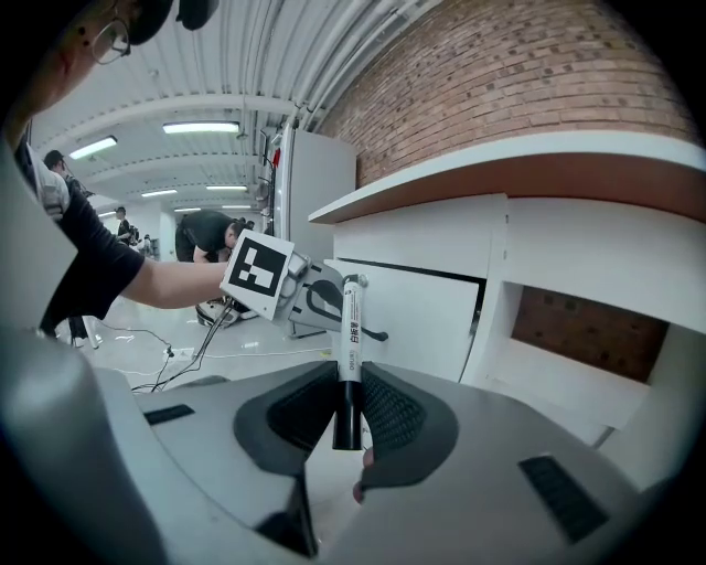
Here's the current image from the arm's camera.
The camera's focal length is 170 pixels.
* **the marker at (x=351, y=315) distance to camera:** 13 centimeters
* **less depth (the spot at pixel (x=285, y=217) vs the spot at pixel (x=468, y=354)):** the spot at pixel (x=468, y=354)
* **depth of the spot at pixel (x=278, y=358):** 96 centimeters
